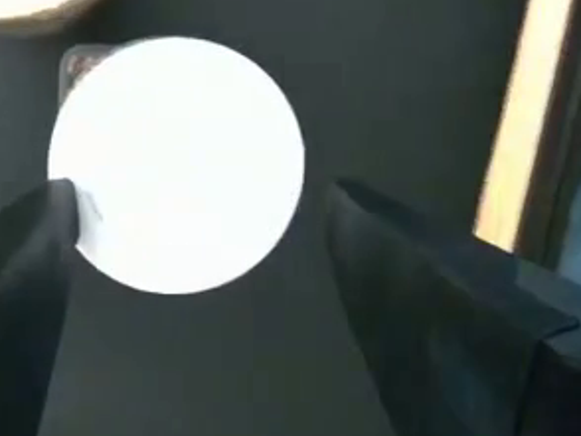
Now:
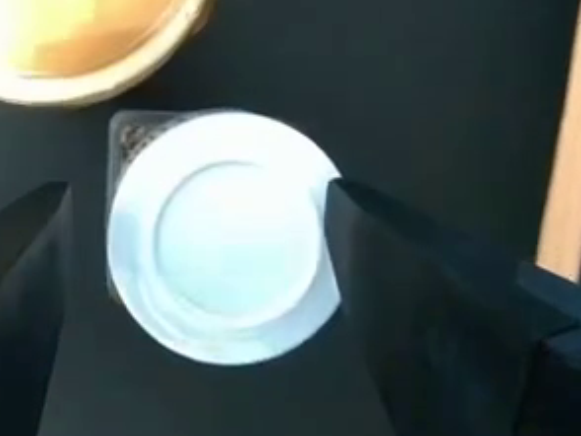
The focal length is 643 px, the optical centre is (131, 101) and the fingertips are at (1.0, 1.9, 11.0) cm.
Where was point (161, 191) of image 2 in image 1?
[112, 124]
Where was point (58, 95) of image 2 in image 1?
[8, 13]
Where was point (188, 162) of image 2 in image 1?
[136, 83]
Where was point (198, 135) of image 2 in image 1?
[148, 59]
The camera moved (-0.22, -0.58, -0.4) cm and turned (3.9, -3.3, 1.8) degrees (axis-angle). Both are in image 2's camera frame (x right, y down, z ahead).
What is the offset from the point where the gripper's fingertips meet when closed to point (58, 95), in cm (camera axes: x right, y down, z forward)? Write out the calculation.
Same point in image 1: (8, 13)
Lens distortion: small
Corrected for the turn = (8, 13) rotated by (-3.9, 3.3, -1.8) degrees = (45, 61)
Shift in y = 61 - 95 = -34 px
Pixels from centre = 61 - 101 = -40 px
Depth = (focal length * move down - pixels from centre * move ahead) / shift = (643 * (-0.58) - (-40) * (-0.4)) / (-34) = (-372.94 - 16) / (-34) = -388.94 / (-34) = 11.4 cm
Right of the camera = (x - centre x) * depth / focal length = (58 - 131) * 11.4 / 643 = -1.3 cm
Down from the camera = (y - centre y) * depth / focal length = (95 - 101) * 11.4 / 643 = -0.1 cm
Offset = (right, down, depth) - fingertips = (-1.3, -0.1, 11.4) - (1.0, 1.9, 11.0) = (-2.3, -2.0, 0.4) cm
Between the fingers? maybe
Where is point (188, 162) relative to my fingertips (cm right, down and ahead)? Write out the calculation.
Same point in image 1: (136, 83)
Lens distortion: small
Corrected for the turn = (136, 83) rotated by (-3.9, 3.3, -1.8) degrees = (173, 126)
Shift in y = 126 - 162 = -36 px
Pixels from centre = 126 - 101 = 25 px
Depth = (focal length * move down - pixels from centre * move ahead) / shift = (643 * (-0.58) - 25 * (-0.4)) / (-36) = (-372.94 - (-10)) / (-36) = -362.94 / (-36) = 10.1 cm
Right of the camera = (x - centre x) * depth / focal length = (188 - 131) * 10.1 / 643 = 0.9 cm
Down from the camera = (y - centre y) * depth / focal length = (162 - 101) * 10.1 / 643 = 1.0 cm
Offset = (right, down, depth) - fingertips = (0.9, 1.0, 10.1) - (1.0, 1.9, 11.0) = (-0.1, -0.9, -0.9) cm
Between the fingers? maybe
